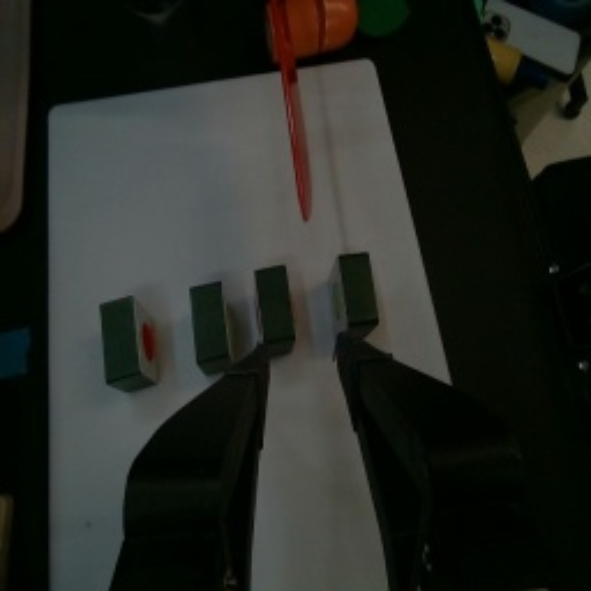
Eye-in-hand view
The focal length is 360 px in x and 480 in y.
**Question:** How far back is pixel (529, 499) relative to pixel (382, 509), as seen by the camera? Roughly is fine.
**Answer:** Approx. 115 millimeters

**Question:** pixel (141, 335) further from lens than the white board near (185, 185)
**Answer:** No

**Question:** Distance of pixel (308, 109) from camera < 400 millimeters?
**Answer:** Yes

